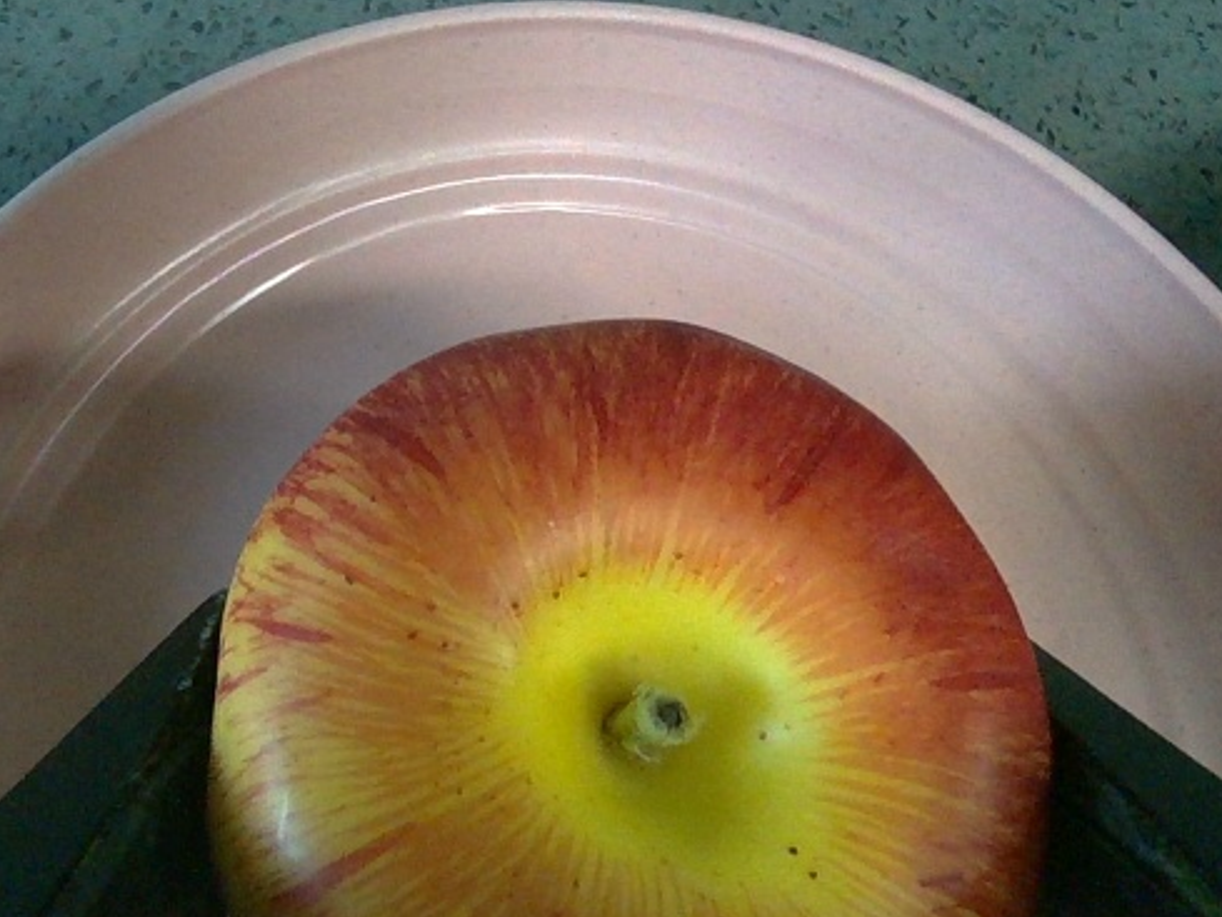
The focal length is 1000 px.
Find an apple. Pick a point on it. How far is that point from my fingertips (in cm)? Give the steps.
Where the fingertips would meet: pixel (563, 607), depth ≈ 10.2 cm
Apple: pixel (628, 658), depth ≈ 7.2 cm
Ahead = object depth - fingertip depth = 7.2 - 10.2 = -3.0 cm
Right of the fingertips ≈ 0.2 cm
Down from the fingertips ≈ -0.3 cm
Distance = √(ahead² + right² + down²) = √((-3.0)² + 0.2² + (-0.3)²) = 3.0 cm
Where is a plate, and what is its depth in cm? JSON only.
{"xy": [181, 336], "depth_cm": 13.8}
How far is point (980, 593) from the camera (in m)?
0.075
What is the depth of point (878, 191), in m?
0.143
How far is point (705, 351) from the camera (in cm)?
8.1
